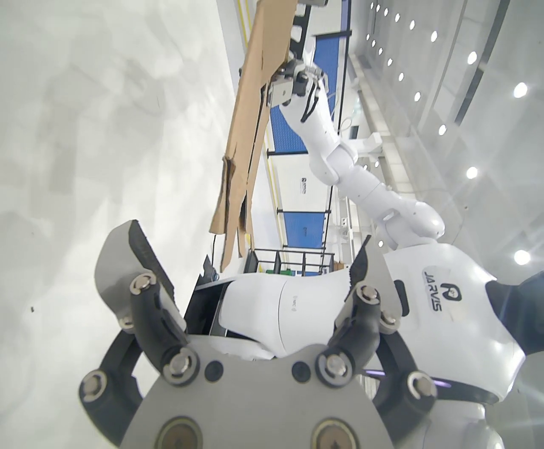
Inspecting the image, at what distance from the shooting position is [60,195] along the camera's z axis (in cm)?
17.4

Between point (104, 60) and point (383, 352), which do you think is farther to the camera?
point (104, 60)

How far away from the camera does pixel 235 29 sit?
199.9 cm

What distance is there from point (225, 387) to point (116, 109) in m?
0.292

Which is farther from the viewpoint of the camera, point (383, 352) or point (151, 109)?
point (151, 109)

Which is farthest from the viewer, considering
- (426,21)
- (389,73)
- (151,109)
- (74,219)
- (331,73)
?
(389,73)

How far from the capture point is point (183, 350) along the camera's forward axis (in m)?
0.060

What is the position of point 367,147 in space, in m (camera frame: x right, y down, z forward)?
(2.801, -2.103, 5.207)

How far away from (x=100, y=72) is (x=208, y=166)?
263 mm

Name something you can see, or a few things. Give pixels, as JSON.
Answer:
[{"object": "carton", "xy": [244, 128]}]

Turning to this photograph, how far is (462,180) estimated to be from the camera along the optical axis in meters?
3.384

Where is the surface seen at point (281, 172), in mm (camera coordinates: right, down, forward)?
(377, -991, 3632)

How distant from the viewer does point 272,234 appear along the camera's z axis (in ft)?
12.962

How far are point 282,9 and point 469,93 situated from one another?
5089mm

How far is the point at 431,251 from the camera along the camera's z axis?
402 millimetres

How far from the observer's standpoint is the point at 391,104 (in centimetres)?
506.9

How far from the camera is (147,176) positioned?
28.1cm

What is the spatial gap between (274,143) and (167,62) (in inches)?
120.73
